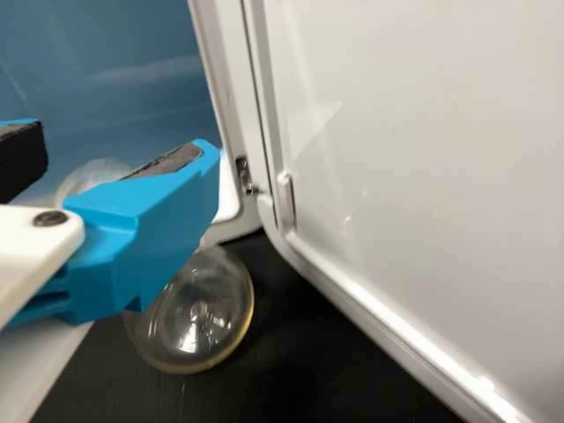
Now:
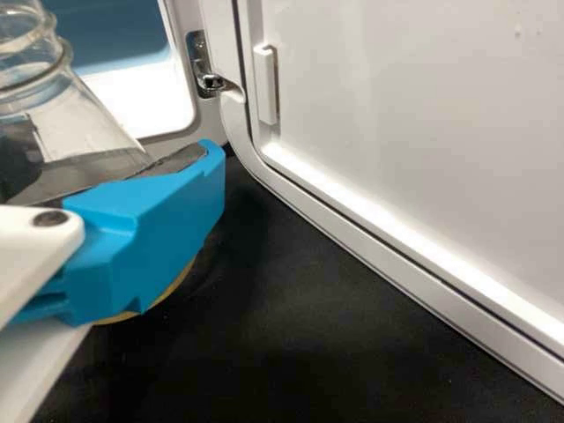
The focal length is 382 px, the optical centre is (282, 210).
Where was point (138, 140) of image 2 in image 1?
hidden
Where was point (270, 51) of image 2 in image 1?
[288, 180]
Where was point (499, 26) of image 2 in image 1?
[404, 197]
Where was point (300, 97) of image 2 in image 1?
[307, 207]
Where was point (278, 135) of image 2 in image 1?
[295, 228]
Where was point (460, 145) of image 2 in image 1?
[398, 255]
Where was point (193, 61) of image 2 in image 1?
[239, 174]
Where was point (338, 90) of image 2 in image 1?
[329, 209]
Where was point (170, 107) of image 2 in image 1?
[222, 199]
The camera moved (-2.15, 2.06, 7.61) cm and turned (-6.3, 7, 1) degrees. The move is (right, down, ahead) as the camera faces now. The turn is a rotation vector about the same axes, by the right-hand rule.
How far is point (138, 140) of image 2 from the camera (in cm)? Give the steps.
In image 1: hidden, so can't triangulate
Estimated depth ≈ 22.5 cm
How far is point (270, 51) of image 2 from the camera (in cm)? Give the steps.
In image 1: (288, 180)
Lens distortion: small
With the camera's turn undone = (288, 180) rotated by (6.3, -7, -1) degrees = (240, 137)
Shift in y = 137 - 51 = 86 px
Pixels from centre = 137 - 210 = -73 px
Depth = (focal length * move down - pixels from centre * move ahead) / shift = (382 * 2.06 - (-73) * 7.61) / 86 = (786.92 - (-555.53)) / 86 = 1342.45 / 86 = 15.6 cm
